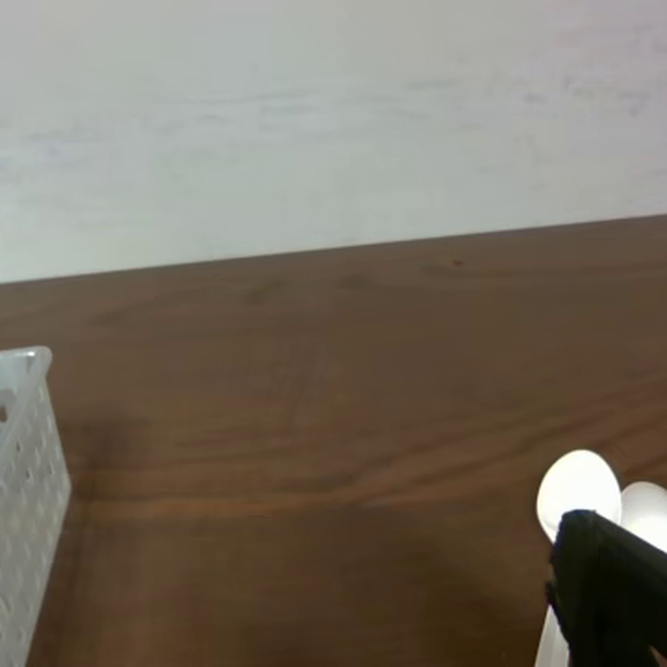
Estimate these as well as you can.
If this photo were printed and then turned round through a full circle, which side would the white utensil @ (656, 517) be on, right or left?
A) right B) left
A
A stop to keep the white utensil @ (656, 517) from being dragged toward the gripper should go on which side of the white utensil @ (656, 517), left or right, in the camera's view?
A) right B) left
B
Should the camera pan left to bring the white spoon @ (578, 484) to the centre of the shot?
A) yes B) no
B
